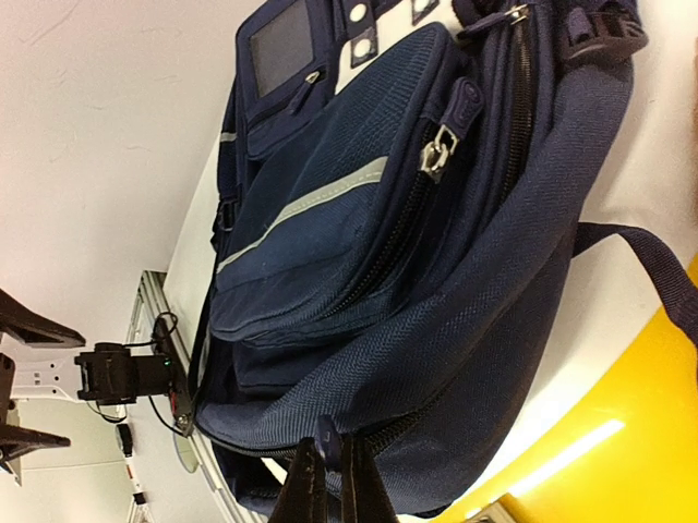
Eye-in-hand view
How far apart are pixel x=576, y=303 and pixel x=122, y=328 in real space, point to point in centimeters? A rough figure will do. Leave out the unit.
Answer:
76
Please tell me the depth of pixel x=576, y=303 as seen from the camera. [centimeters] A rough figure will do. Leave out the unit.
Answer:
19
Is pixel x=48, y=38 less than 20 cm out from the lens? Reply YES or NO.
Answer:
NO
